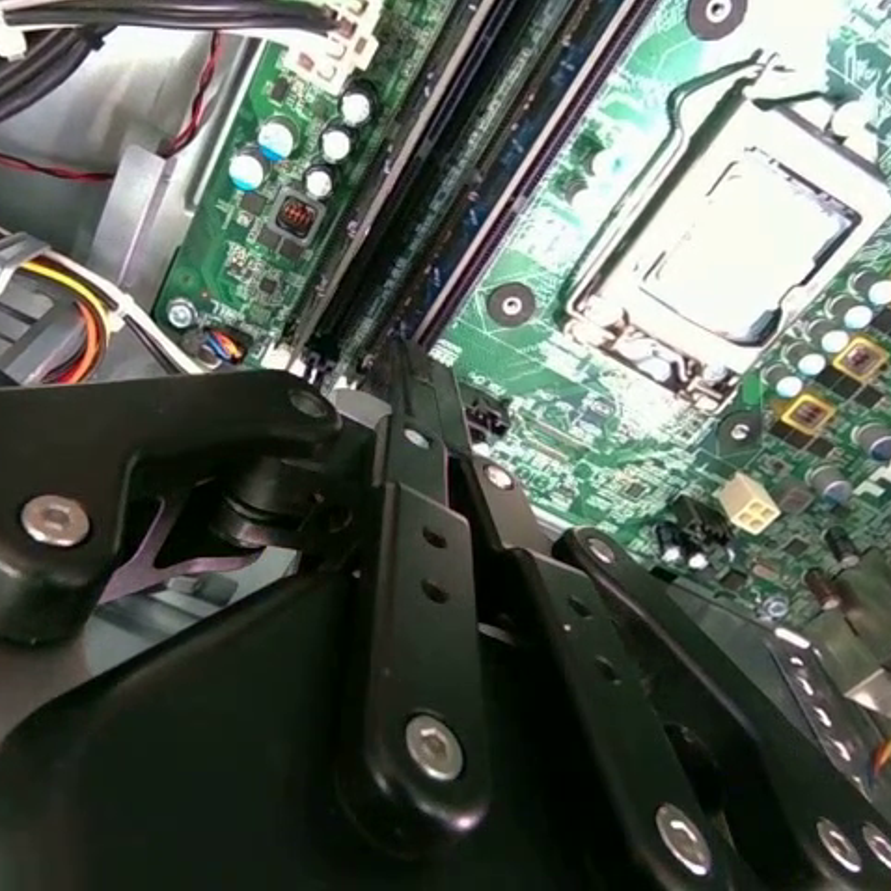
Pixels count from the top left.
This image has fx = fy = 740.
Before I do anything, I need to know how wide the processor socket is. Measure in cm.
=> 5.3cm.
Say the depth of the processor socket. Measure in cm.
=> 16.8cm.
